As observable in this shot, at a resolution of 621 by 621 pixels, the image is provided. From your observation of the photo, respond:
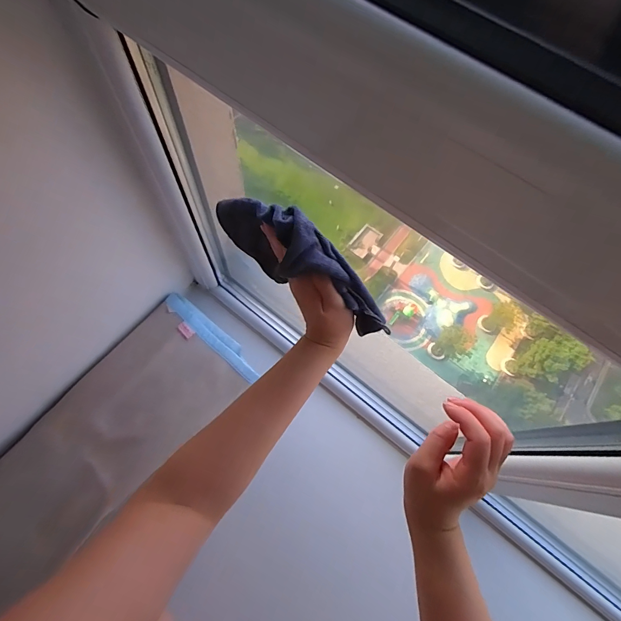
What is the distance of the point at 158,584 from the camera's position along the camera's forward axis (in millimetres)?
284

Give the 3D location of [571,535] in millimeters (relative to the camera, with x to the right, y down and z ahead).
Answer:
(682, 589, 915)

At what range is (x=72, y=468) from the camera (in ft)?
1.98

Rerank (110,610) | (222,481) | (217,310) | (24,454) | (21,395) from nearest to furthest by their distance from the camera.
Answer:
(110,610), (222,481), (21,395), (24,454), (217,310)

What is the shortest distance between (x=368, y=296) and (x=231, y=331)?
550mm

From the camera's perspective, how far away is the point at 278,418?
372 mm

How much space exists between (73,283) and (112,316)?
9.9 centimetres

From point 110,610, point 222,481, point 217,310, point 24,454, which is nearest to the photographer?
point 110,610

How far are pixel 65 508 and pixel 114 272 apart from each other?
397mm

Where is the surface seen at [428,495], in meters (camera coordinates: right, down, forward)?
(0.102, 0.160, 0.304)

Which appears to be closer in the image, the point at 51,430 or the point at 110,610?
the point at 110,610

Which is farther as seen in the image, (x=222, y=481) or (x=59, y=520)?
(x=59, y=520)

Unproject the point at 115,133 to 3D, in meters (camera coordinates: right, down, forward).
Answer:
(-0.240, -0.218, 0.431)

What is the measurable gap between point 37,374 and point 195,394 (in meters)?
0.25

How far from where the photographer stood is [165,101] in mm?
382

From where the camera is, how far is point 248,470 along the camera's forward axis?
0.36 metres

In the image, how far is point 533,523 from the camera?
0.72 m

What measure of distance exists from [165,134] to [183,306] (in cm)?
37.1

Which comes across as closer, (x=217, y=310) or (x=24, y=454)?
(x=24, y=454)

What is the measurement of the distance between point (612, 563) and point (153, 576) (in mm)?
1083

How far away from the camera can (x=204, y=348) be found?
2.253 ft

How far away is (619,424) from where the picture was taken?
12.09 inches

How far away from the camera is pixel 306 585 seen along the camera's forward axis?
61.3 centimetres
